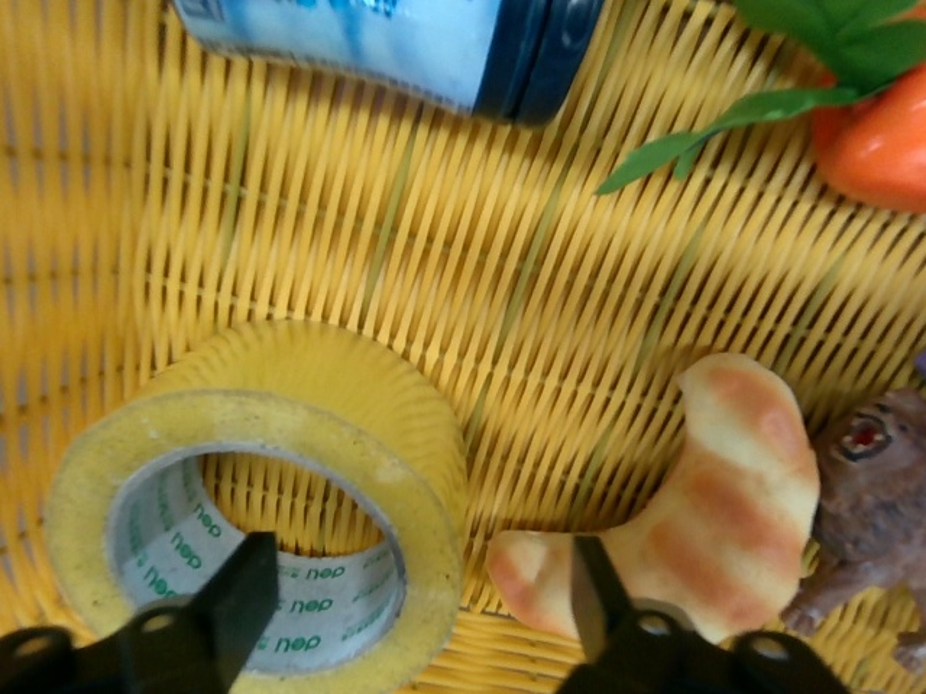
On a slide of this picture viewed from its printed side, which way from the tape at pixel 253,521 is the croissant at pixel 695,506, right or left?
right

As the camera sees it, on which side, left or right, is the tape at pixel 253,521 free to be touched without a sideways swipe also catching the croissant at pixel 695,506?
left

